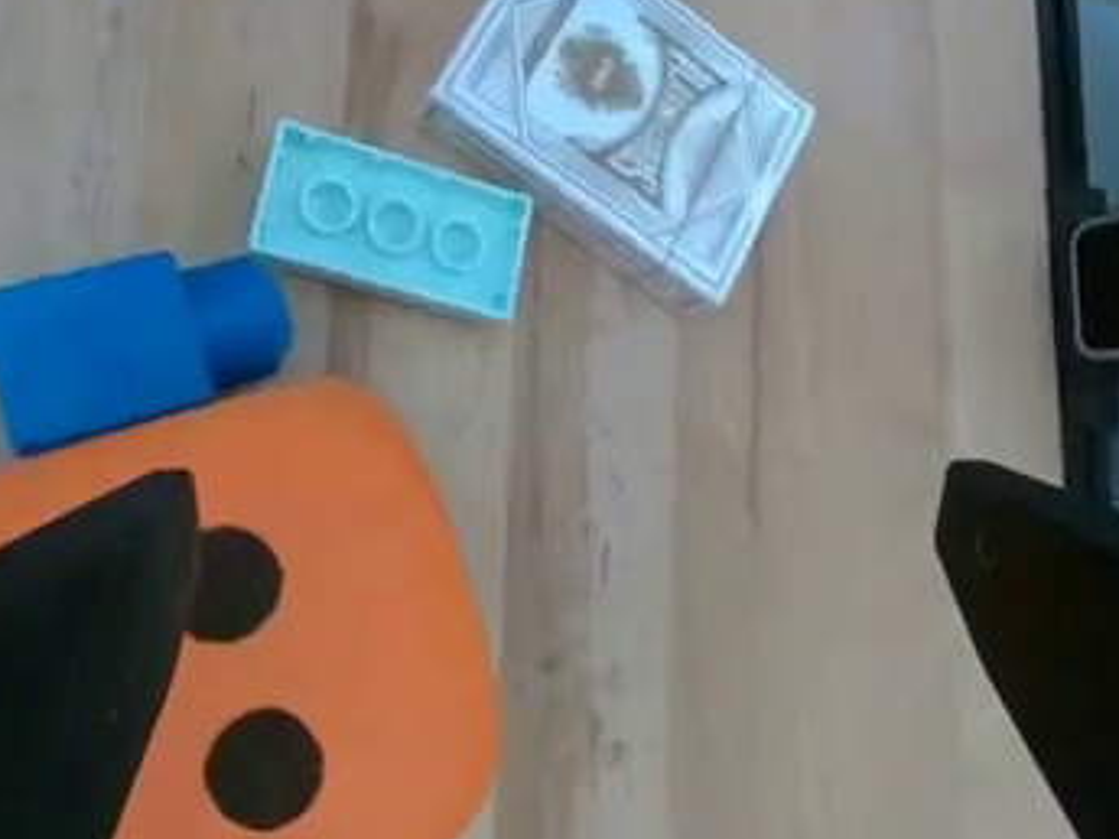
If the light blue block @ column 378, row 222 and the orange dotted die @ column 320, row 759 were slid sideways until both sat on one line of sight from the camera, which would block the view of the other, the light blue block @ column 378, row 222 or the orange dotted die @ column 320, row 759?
the orange dotted die

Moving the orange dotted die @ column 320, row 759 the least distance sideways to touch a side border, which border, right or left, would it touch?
left

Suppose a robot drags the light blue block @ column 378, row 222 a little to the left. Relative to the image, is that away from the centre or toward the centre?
away from the centre

